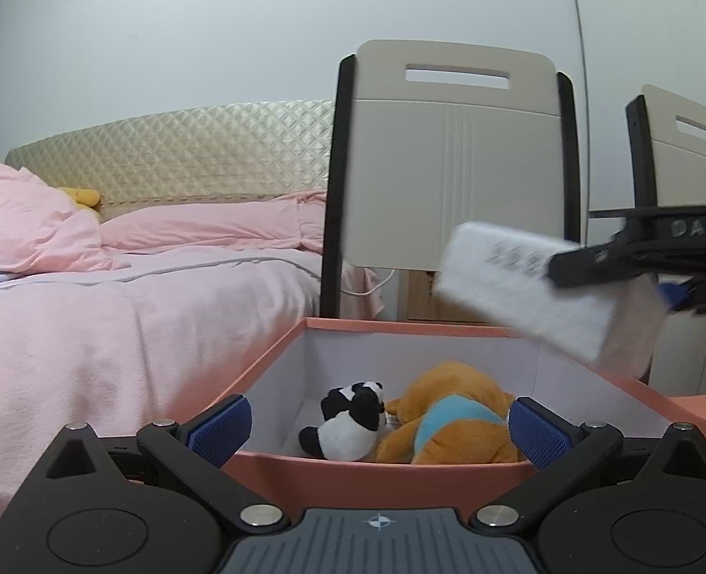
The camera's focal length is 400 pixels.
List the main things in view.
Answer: Bed, pink bedding, chairs, open box, stuffed toys, white box-shaped object, grippers
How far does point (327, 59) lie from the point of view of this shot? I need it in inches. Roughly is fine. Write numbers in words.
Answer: fifty-three inches
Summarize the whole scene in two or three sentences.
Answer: An open box with a pinkish-orange rim holds a black and white panda plush and an orange-brown stuffed toy with a light blue band. Another gripper at the right holds a blurry white box-shaped object above it. Behind are a bed with pink bedding and beige chair backs with dark frames.
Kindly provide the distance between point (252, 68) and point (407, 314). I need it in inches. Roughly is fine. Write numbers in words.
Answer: forty-four inches
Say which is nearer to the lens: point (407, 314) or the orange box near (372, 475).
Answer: the orange box near (372, 475)
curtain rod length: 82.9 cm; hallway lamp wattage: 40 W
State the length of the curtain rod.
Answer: 82.9 cm
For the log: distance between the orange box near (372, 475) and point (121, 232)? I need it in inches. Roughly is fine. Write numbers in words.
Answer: forty inches
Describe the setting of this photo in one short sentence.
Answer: It is an indoor bedroom with a bed beside some folding-style chairs.
